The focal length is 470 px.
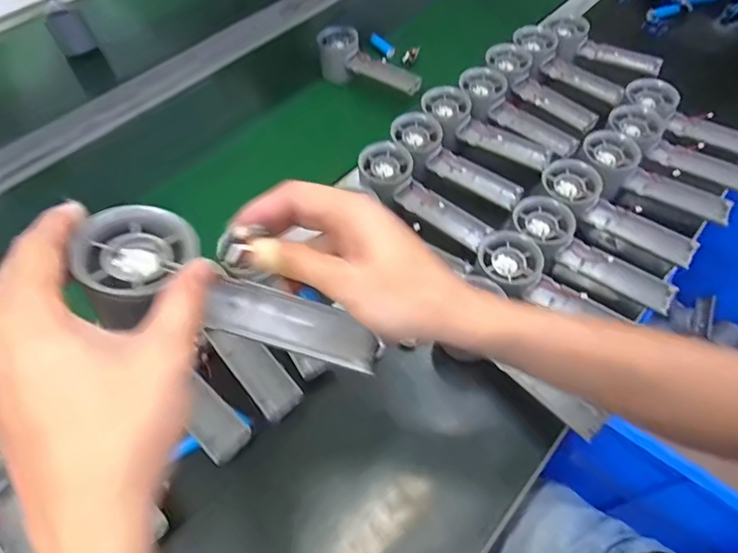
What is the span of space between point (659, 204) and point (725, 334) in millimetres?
473

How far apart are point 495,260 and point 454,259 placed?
0.04m

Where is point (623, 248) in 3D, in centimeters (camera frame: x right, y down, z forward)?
(26.0, -2.8, 47.7)

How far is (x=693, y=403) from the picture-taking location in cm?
28.1

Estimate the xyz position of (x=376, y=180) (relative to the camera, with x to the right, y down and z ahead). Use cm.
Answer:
(0.7, -10.0, 48.5)

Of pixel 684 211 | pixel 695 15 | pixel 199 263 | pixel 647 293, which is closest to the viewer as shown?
pixel 199 263

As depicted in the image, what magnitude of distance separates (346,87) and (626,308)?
0.47 m

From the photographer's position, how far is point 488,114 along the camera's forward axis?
0.56 meters

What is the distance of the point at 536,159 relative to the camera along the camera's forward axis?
0.52 metres

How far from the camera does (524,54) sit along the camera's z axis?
58.7 centimetres

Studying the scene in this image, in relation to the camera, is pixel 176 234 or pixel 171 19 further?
pixel 171 19

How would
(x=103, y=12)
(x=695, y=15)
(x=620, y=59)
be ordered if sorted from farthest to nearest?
(x=103, y=12), (x=695, y=15), (x=620, y=59)

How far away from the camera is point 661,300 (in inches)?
16.71

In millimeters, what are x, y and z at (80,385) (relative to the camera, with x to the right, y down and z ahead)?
(-105, 40, 170)

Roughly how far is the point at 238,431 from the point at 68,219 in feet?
0.70

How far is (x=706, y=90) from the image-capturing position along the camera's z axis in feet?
2.64

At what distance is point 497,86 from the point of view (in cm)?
55.8

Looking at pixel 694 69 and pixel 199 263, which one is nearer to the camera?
pixel 199 263

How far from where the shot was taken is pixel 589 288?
445mm

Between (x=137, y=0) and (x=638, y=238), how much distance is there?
3.597ft

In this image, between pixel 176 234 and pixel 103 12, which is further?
pixel 103 12

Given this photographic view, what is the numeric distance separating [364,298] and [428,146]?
33.1 cm

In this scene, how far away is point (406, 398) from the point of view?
52.9cm
